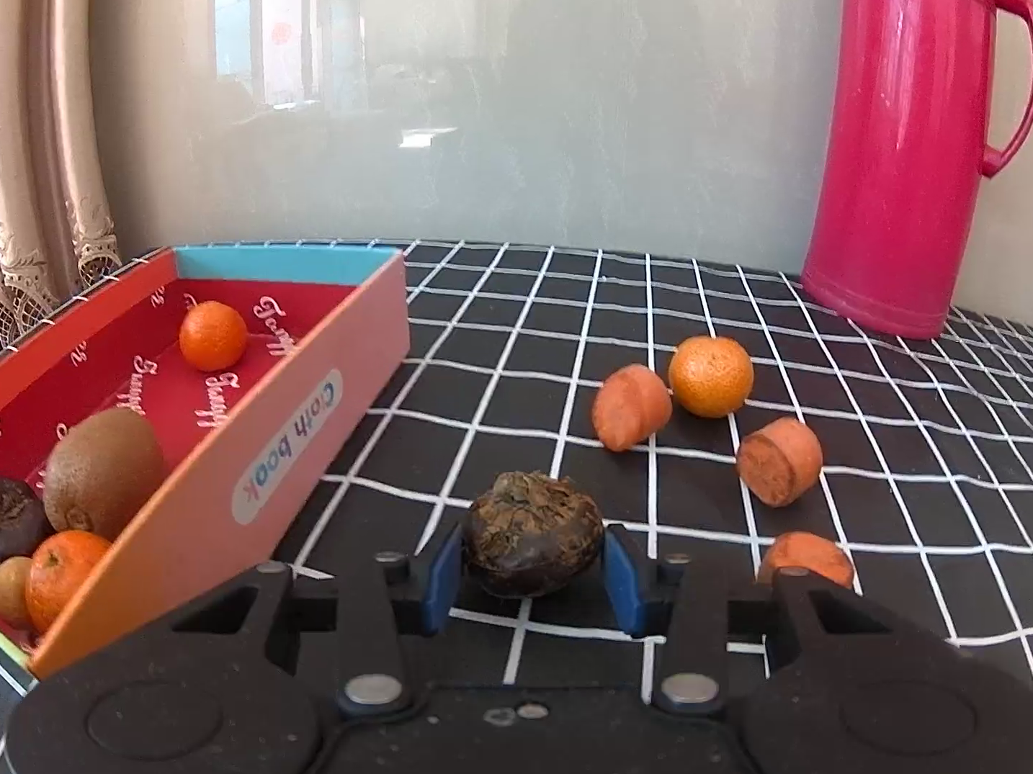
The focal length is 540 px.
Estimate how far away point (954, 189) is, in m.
0.274
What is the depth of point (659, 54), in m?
0.367
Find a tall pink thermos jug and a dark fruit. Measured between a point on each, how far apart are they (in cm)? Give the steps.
Tall pink thermos jug: pixel (908, 155), depth ≈ 27.6 cm
Dark fruit: pixel (531, 535), depth ≈ 12.6 cm
Gap across the image ≈ 33.4 cm
Depth gap = 27.6 − 12.6 = 15.0 cm
Straight-line distance = √(gap across the image² + depth gap²) = √(33.4² + 15.0²) = 36.6 cm
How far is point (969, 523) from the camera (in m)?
0.180
